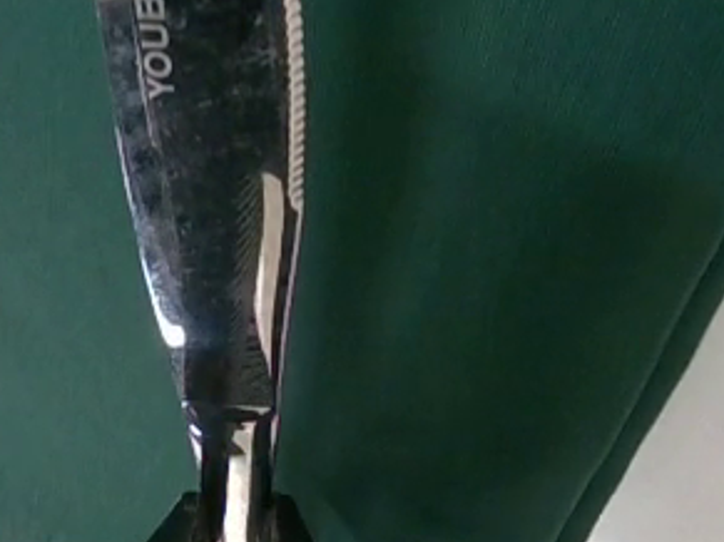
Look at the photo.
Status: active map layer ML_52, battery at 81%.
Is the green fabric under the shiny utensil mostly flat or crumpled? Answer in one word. Flat
the steel knife at pixel (195, 98) further than 20 centimeters from cam
Write 1 for yes and 0 for no. 0
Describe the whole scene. A shiny table knife with a serrated edge and partly visible lettering on its blade is seen close up, pointing towards the top of the view. Behind it is a dark green cloth, with a pale surface showing past the cloth's edge at the lower right. Dark shapes at the bottom, around the knife's handle, are probably the gripper's fingers.
i need the depth for the surface at (588, 118) 10.4 centimeters
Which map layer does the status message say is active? ML_52
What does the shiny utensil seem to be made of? Polished metal, likely steel
